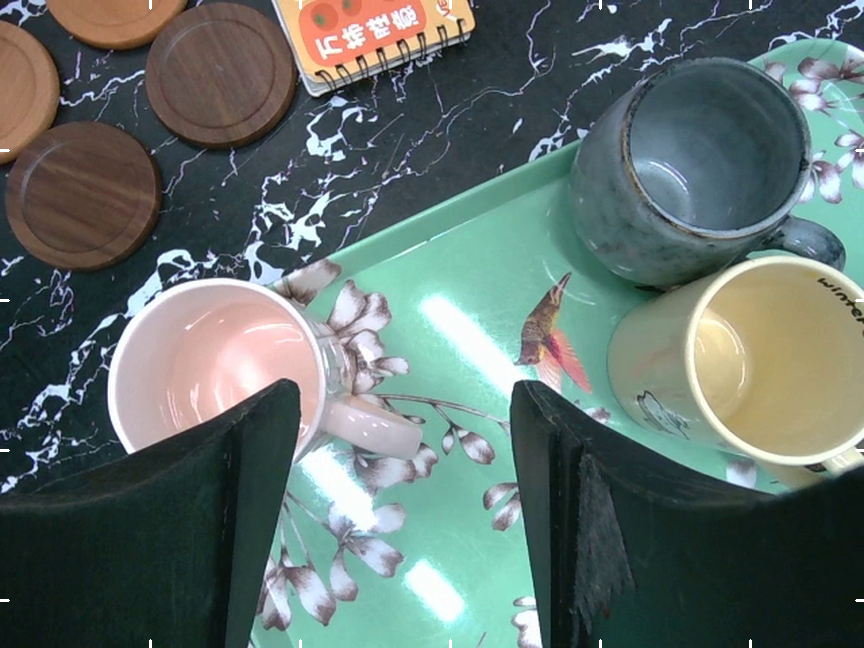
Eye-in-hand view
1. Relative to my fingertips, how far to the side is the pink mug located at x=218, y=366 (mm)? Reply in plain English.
Close to 108 millimeters to the left.
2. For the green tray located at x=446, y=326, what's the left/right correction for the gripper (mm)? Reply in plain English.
It comes to 17 millimeters to the right.
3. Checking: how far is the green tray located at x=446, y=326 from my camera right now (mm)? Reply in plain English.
The green tray located at x=446, y=326 sits about 300 millimeters away.
